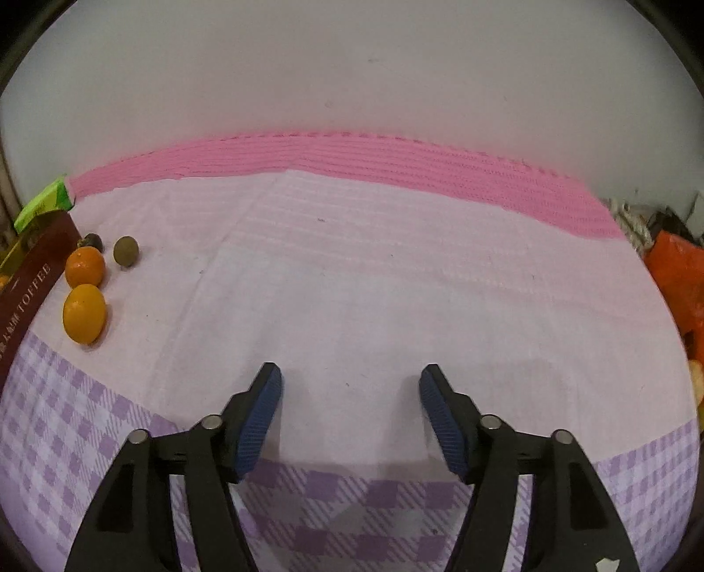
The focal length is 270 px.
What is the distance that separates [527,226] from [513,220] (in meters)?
0.017

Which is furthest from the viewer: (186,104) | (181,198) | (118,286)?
(186,104)

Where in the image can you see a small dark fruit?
[93,241]

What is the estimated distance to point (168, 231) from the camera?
19.6 centimetres

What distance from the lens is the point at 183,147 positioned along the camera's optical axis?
35.0 centimetres

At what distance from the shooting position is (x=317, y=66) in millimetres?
272

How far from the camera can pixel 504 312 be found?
0.505ft

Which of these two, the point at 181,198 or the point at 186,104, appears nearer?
the point at 181,198

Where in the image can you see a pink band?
(352, 154)

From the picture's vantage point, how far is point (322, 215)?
20.8 centimetres

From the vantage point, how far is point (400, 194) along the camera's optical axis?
0.239 metres

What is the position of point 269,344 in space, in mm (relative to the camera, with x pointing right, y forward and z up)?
(-41, 134, -23)

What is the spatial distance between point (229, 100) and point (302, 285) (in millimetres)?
375

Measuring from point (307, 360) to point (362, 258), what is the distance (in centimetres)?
8.0

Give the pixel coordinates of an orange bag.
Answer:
(678, 273)

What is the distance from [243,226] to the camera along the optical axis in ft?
0.640

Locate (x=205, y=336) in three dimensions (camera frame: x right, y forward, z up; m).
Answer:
(-0.079, 0.134, -0.021)

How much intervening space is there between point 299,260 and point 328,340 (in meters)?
0.062

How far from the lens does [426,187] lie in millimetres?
253

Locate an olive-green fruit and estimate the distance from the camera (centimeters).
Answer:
(126, 251), 15.9 centimeters

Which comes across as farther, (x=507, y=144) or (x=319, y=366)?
(x=507, y=144)
